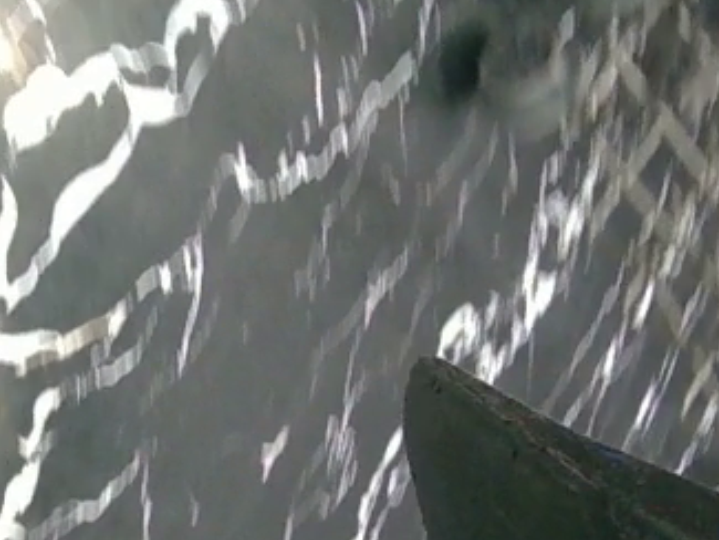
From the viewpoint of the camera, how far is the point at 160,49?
0.249 m

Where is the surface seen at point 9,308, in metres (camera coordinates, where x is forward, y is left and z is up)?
(0.239, 0.091, -0.010)

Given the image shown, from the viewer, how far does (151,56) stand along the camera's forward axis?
24.8 cm

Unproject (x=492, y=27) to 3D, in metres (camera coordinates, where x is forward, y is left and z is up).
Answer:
(0.349, -0.044, 0.084)

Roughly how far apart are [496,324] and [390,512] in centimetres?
8.9

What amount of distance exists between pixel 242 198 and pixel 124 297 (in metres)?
0.048

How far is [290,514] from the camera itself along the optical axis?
1.171 ft

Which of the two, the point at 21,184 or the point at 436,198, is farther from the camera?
the point at 436,198

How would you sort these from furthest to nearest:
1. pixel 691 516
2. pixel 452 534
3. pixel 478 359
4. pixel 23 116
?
pixel 478 359
pixel 23 116
pixel 452 534
pixel 691 516

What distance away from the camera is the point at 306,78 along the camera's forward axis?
292 mm

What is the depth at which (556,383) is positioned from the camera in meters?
0.470

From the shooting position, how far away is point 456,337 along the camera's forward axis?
397 mm

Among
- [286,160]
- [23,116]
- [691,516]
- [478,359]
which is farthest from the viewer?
[478,359]

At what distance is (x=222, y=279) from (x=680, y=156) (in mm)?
270

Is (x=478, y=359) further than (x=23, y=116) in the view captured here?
Yes

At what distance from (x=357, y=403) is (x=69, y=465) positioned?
0.407ft

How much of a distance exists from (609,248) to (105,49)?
290mm

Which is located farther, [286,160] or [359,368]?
[359,368]

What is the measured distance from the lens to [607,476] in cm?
10.2

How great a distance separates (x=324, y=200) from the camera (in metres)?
0.315

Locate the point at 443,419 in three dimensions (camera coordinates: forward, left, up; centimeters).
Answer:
(13.5, -1.1, -2.0)

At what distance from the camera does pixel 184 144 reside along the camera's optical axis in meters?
0.265

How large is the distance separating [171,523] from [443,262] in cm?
14.1
